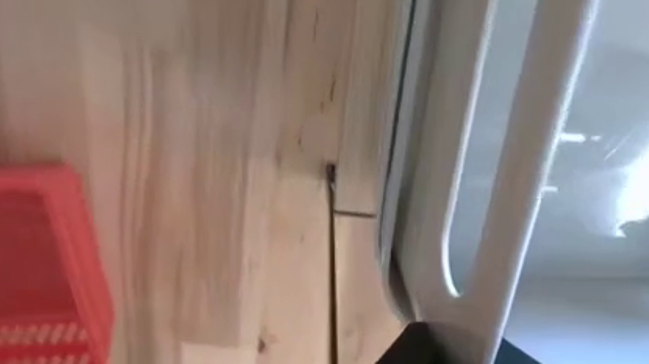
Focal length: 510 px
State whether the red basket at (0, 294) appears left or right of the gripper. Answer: Left.
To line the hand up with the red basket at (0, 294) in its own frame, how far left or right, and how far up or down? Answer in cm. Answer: Left 22.7 cm and down 5.9 cm.
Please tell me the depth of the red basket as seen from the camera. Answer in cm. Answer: 27.3 cm.
